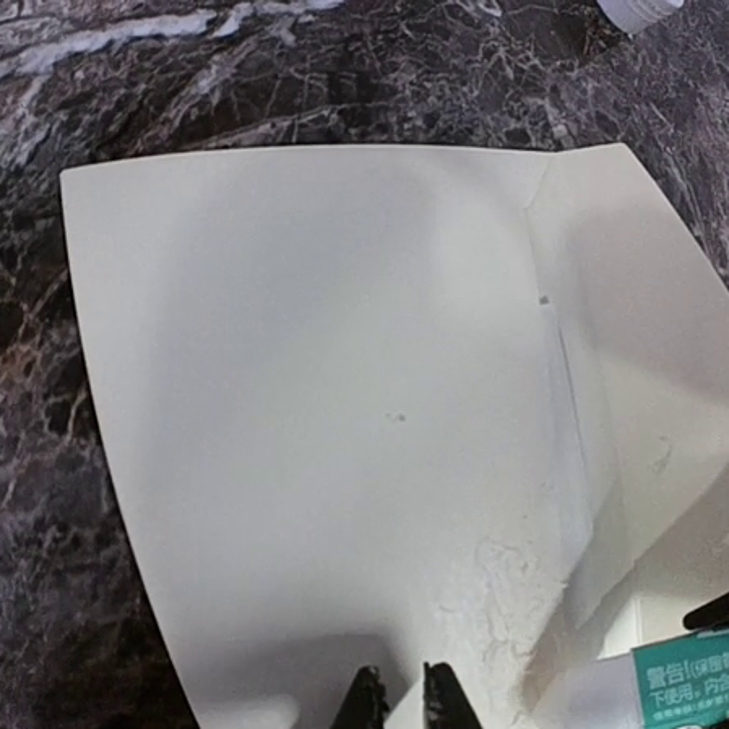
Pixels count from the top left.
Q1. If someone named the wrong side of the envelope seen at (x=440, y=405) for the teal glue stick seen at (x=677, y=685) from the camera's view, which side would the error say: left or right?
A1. left

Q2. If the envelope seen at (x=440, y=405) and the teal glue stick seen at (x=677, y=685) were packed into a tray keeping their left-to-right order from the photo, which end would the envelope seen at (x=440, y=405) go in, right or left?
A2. left

